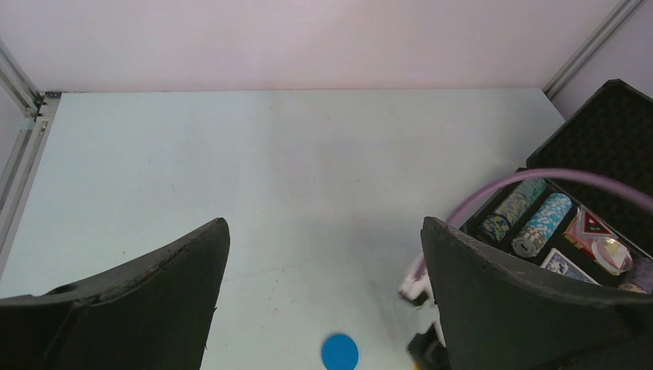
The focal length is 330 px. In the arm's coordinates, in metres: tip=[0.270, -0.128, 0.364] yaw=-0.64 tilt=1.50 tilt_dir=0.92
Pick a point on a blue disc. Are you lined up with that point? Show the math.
Blue disc: pixel (339, 347)
Where the gripper would land if lowered vertically: (283, 354)
Gap right in the picture ≈ 0.074 m
Gap up in the picture ≈ 0.011 m
Picture right, in the arm's axes = (cos(yaw), sin(yaw)) = (cos(-0.64), sin(-0.64)) = (0.802, -0.597)
Picture up, in the arm's axes = (-sin(yaw), cos(yaw)) = (0.597, 0.802)
Move = gap right × picture right + gap up × picture up = 0.074 × (0.802, -0.597) + 0.011 × (0.597, 0.802) = (0.066, -0.035) m
Target = tip + move = (0.270, -0.128) + (0.066, -0.035) = (0.336, -0.163) m
Length of the move = √(0.066² + (-0.035)²) = 0.075 m
Lined up (within 0.02 m)? 0.075 ≥ 0.02, so no
